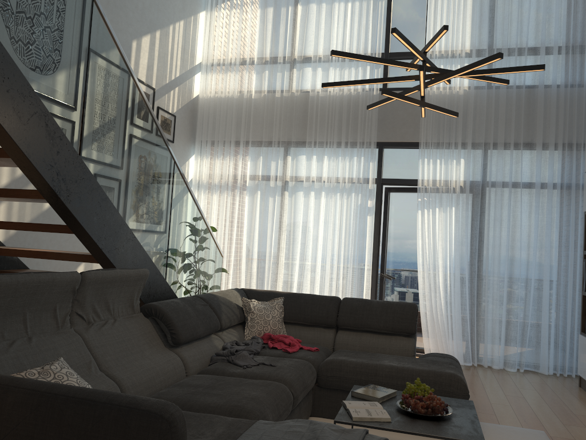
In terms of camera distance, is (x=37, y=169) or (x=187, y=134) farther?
(x=187, y=134)

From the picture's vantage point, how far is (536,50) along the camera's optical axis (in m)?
5.60

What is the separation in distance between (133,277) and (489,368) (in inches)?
163

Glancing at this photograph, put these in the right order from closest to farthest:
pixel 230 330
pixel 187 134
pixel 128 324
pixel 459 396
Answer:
pixel 128 324 < pixel 459 396 < pixel 230 330 < pixel 187 134

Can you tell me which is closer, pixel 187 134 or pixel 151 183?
pixel 151 183

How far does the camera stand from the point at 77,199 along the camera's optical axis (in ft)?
8.86

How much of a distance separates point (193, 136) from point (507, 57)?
388 cm

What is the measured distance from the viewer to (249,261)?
20.6 ft

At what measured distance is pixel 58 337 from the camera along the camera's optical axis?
2.39 m

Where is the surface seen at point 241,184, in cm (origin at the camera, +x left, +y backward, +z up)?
(63, -627, 44)

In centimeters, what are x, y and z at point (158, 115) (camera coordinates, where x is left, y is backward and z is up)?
(151, -570, 117)

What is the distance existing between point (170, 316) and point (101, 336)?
1.84 feet

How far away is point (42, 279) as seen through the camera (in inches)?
89.4

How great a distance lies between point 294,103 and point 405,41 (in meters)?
3.84

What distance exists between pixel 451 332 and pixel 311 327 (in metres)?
1.97

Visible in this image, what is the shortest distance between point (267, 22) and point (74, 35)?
4.13 meters

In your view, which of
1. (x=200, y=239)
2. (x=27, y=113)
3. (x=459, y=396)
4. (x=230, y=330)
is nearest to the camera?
(x=27, y=113)

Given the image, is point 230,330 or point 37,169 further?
point 230,330

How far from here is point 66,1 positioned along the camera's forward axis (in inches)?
103

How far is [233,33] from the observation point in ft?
21.5

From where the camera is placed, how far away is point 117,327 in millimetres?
2806

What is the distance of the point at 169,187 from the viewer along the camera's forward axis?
373cm

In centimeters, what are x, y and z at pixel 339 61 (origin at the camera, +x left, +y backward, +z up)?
(-56, -607, 190)
